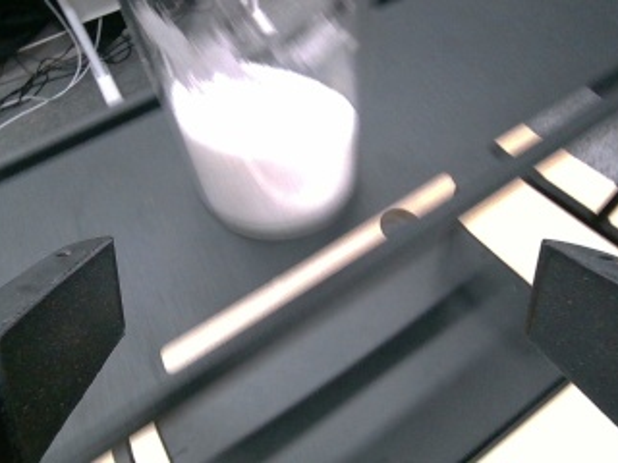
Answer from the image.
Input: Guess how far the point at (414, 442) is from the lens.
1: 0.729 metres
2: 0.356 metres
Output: 2: 0.356 metres
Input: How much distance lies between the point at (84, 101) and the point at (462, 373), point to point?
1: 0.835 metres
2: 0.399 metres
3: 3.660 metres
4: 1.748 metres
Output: 4: 1.748 metres
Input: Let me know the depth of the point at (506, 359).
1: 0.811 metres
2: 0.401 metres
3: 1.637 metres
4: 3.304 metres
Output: 2: 0.401 metres
